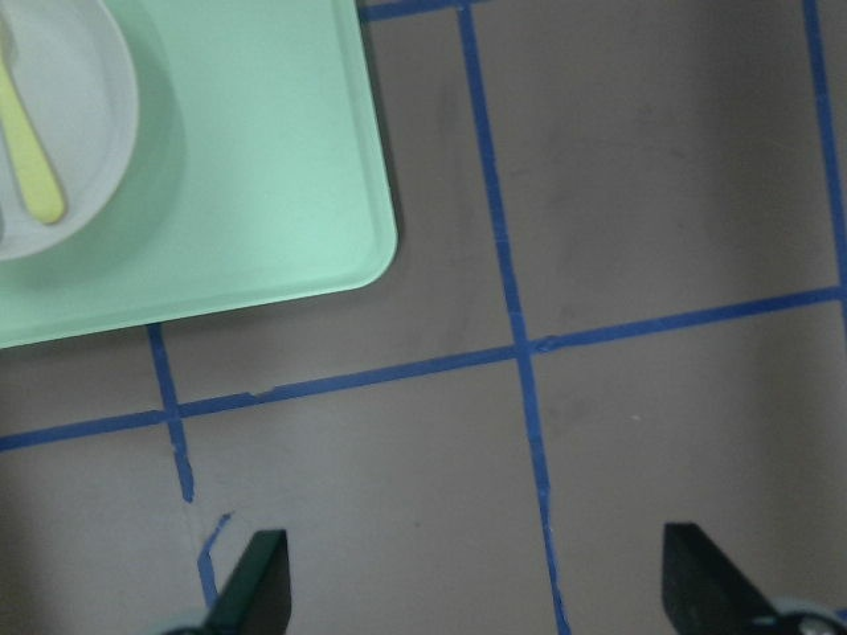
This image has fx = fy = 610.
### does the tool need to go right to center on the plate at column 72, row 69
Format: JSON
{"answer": false}

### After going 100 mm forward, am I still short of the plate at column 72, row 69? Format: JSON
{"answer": true}

